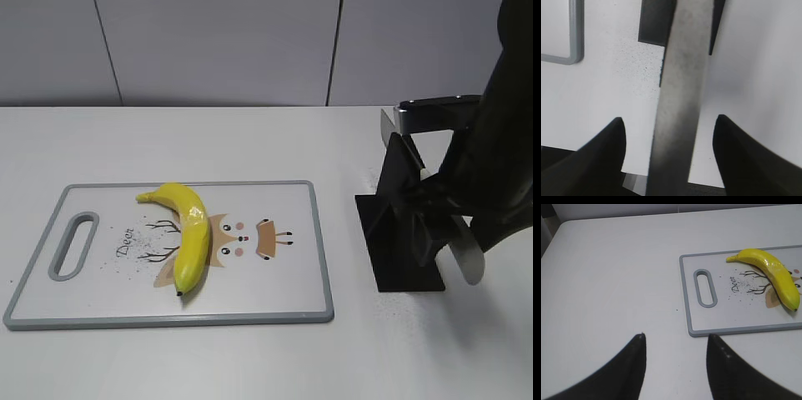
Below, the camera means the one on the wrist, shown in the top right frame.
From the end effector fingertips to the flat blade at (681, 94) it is 4.9 cm.
